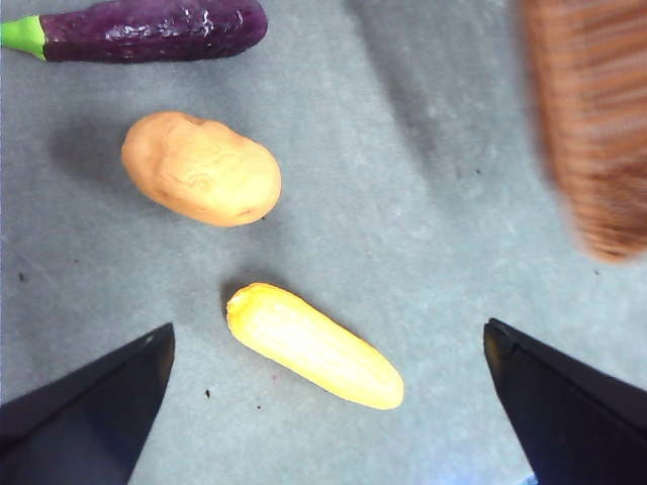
(1) If you traced a finger across the picture starting from its right side, would it hit the purple eggplant at [117, 30] after the yellow corn cob at [270, 320]?
[A] no [B] yes
Solution: B
(2) If the image were rotated 180 degrees in its own plane, which side of the purple eggplant at [117, 30] would the yellow corn cob at [270, 320] be on, right or left?
[A] right [B] left
Solution: B
(3) Which half of the photo should I crop off to remove the tan potato at [209, 174], right or left?
[A] left [B] right
Solution: A
(4) A puck slides from the tan potato at [209, 174] horizontally toward the right border of the image. Will it go over the image's central vertical line?
[A] no [B] yes
Solution: B
